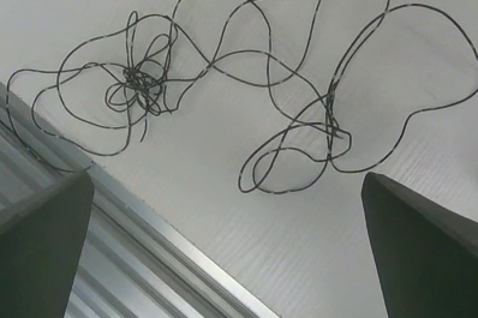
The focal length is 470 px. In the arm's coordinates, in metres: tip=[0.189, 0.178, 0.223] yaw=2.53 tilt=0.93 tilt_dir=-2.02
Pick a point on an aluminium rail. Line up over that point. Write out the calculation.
Aluminium rail: at (178, 246)
Going straight down, the gripper lands at: (289, 163)
Offset right in the picture ~ -0.091 m
Offset up in the picture ~ -0.067 m
Picture right, in the arm's axes = (cos(yaw), sin(yaw)) = (cos(2.53), sin(2.53)) = (-0.819, 0.574)
Picture up, in the arm's axes = (-sin(yaw), cos(yaw)) = (-0.574, -0.819)
Move = offset right * picture right + offset up * picture up = -0.091 * (-0.819, 0.574) + (-0.067) * (-0.574, -0.819) = (0.113, 0.003) m
Goal = tip + move = (0.189, 0.178) + (0.113, 0.003) = (0.302, 0.181) m
Length of the move = sqrt(0.113**2 + 0.003**2) = 0.113 m
Lined up already (within 0.02 m)? 0.113 >= 0.02, so no
